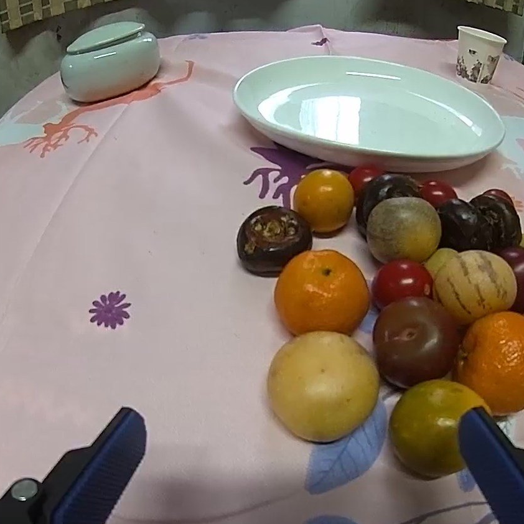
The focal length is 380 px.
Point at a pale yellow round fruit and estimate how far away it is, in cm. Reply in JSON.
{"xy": [323, 386], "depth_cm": 14.1}
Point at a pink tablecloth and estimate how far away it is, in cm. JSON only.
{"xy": [52, 291], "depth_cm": 20.0}
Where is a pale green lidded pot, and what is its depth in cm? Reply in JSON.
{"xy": [111, 64], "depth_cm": 35.7}
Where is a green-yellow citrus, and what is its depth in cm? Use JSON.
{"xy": [435, 435], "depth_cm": 12.7}
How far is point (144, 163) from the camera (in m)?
0.283
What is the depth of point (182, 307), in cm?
19.9
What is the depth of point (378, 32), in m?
0.929
